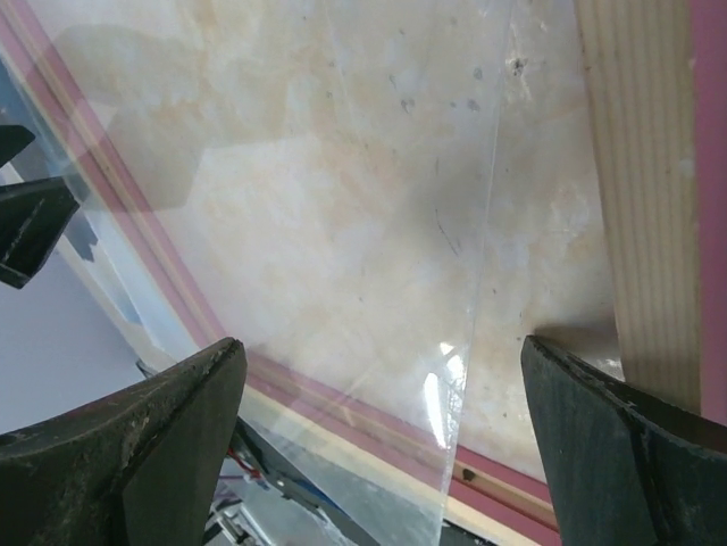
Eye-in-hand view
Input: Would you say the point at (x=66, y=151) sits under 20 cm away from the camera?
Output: no
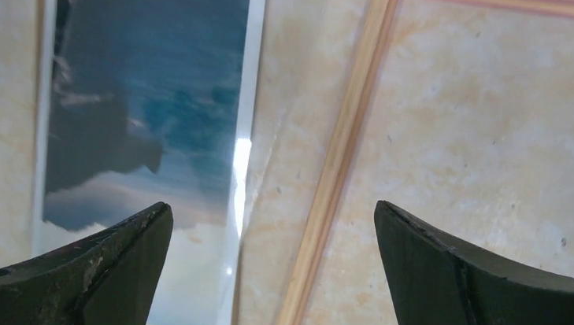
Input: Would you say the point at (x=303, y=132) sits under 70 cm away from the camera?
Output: yes
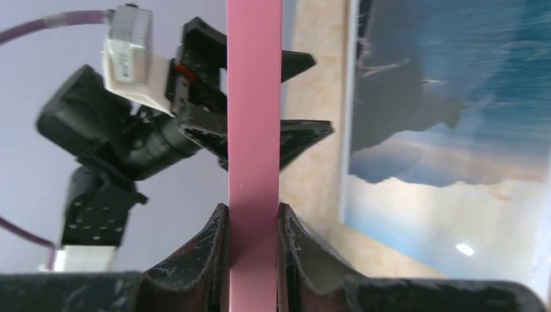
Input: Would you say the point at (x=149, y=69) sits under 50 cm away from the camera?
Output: yes
